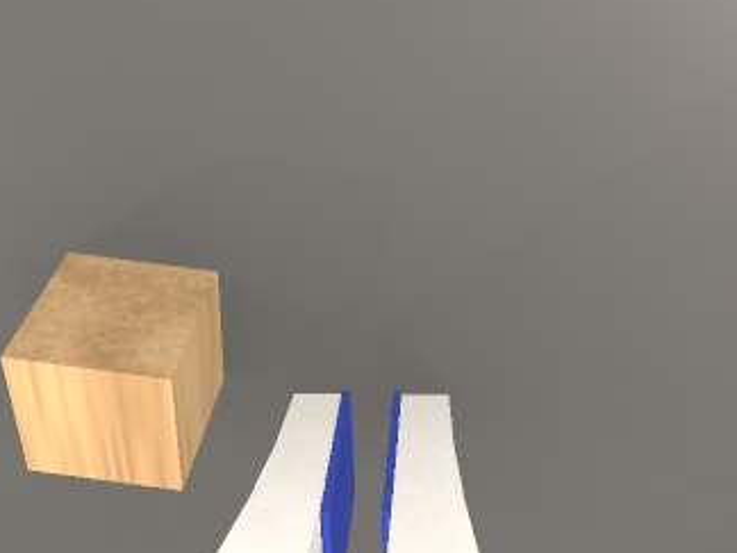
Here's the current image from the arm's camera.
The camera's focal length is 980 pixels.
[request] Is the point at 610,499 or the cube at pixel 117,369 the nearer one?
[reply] The cube at pixel 117,369
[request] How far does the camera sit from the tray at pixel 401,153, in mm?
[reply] 110 mm
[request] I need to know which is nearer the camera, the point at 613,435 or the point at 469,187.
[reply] The point at 469,187
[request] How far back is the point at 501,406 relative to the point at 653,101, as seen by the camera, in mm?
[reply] 32 mm
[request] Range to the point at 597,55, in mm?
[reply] 99 mm
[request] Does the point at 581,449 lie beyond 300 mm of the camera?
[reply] No
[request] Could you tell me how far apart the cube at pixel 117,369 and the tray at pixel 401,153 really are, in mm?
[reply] 40 mm
